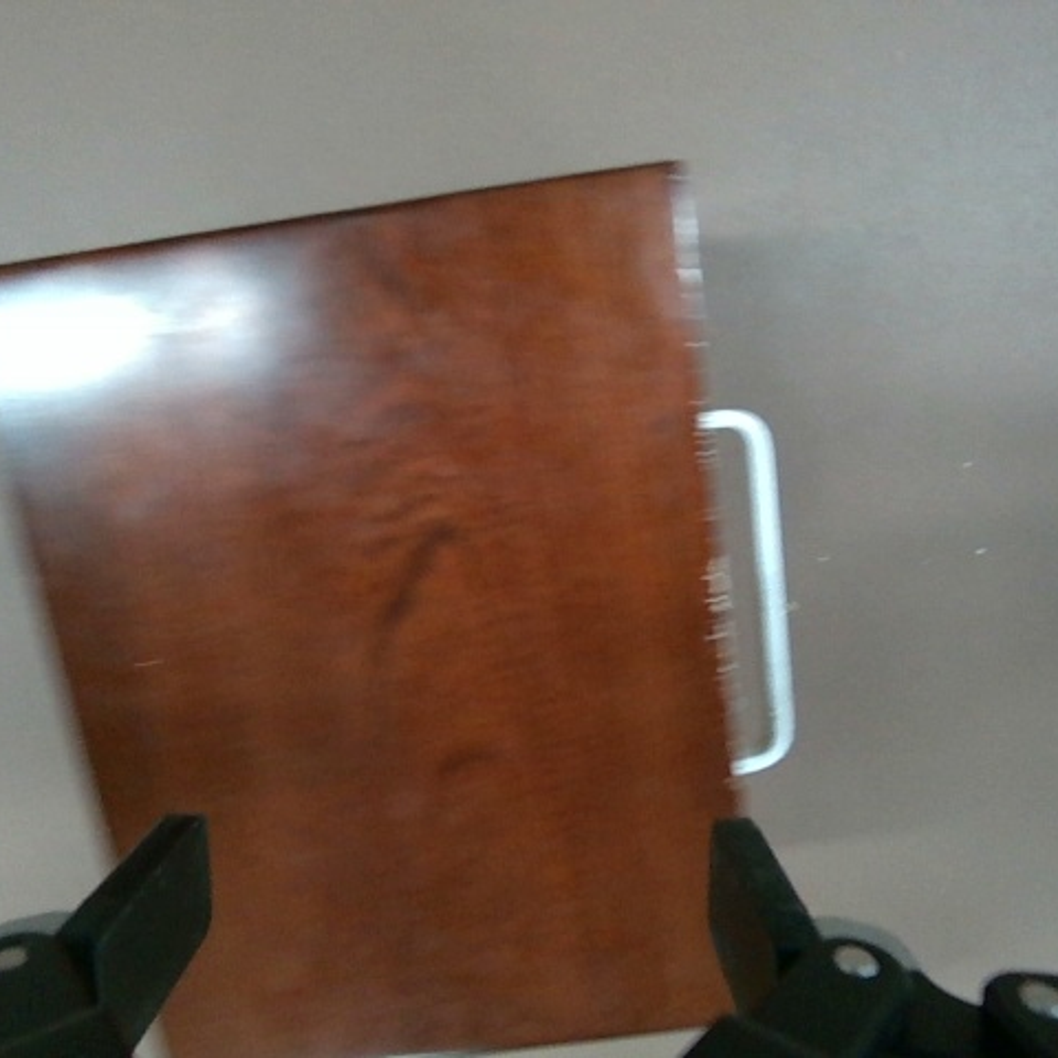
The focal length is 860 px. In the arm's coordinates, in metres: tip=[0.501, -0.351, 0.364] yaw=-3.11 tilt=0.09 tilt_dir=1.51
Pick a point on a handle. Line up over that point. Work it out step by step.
Handle: pixel (765, 556)
Where the gripper would land: (487, 629)
Offset right in the picture ≈ 0.164 m
Offset up in the picture ≈ -0.017 m (measured parallel to the ground, though from here the point appears above the landing spot)
Picture right, in the arm's axes = (cos(yaw), sin(yaw)) = (cos(-3.11), sin(-3.11)) = (-1.000, -0.032)
Picture up, in the arm's axes = (-sin(yaw), cos(yaw)) = (0.032, -1.000)
Move = offset right × picture right + offset up × picture up = 0.164 × (-1.000, -0.032) + (-0.017) × (0.032, -1.000) = (-0.165, 0.012) m
Goal = tip + move = (0.501, -0.351) + (-0.165, 0.012) = (0.336, -0.339) m
Length of the move = √((-0.165)² + 0.012²) = 0.165 m
Lined up to begin with (within 0.02 m)? 0.165 ≥ 0.02, so no
